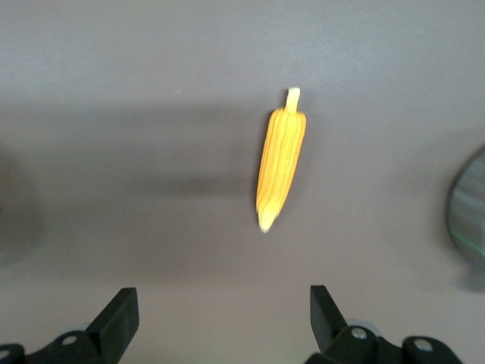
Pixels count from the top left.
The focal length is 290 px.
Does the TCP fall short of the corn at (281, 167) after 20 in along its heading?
no

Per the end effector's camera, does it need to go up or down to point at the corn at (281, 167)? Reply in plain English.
Go up.

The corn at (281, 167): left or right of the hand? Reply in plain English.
My answer: right.

